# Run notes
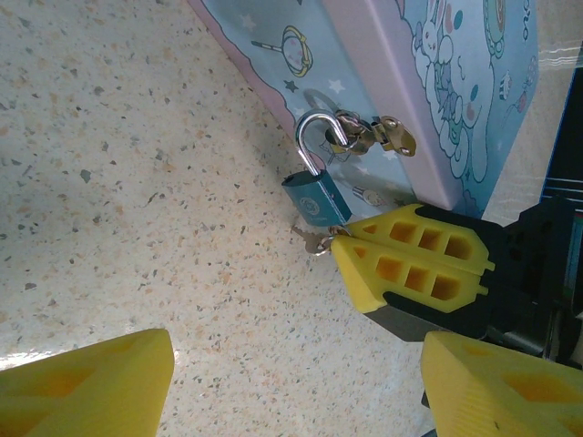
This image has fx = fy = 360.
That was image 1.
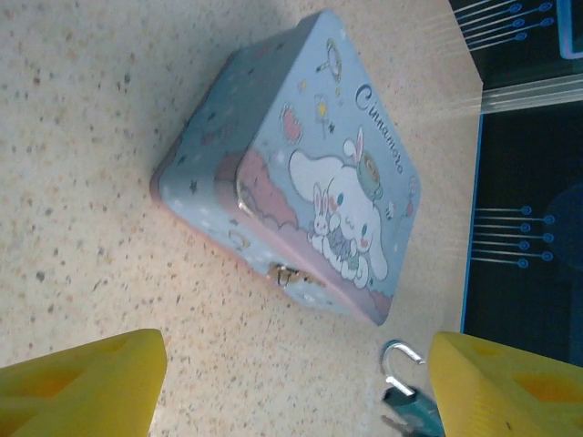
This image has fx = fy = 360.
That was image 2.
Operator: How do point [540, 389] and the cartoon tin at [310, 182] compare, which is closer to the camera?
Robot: Point [540, 389]
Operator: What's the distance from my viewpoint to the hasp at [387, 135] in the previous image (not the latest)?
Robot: 135 mm
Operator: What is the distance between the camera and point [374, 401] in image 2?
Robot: 411 mm
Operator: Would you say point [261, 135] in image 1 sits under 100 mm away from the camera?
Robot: No
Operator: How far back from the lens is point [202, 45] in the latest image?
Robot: 218 mm
